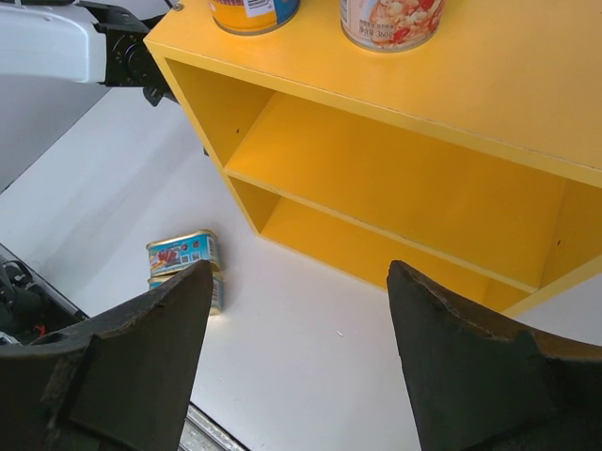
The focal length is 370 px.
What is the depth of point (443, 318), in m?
0.093
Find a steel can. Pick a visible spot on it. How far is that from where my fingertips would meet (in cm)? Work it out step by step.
Where the fingertips would meet: at (299, 266), depth ≈ 14.9 cm
Steel can: at (386, 25), depth ≈ 21.2 cm
Ahead = object depth − fingertip depth = 21.2 − 14.9 = 6.3 cm
Right of the fingertips ≈ 5.0 cm
Down from the fingertips ≈ -13.3 cm
Straight-line distance = √(ahead² + right² + down²) = √(6.3² + 5.0² + (-13.3)²) = 15.5 cm
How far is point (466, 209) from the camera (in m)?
0.346
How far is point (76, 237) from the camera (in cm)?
61.1
